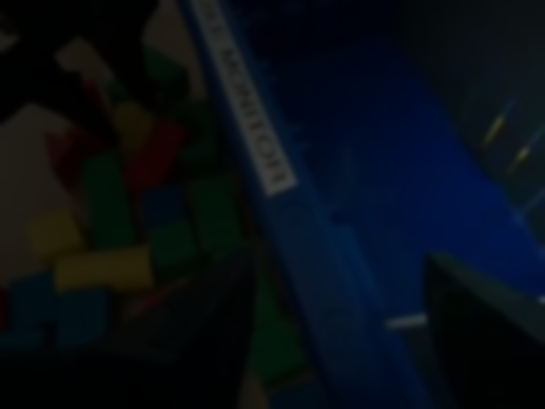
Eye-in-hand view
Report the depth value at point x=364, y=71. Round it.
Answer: 41cm
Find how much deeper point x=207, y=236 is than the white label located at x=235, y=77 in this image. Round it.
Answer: 16cm
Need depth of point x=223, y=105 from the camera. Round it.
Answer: 15cm
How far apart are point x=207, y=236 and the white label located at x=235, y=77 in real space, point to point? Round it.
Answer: 18cm
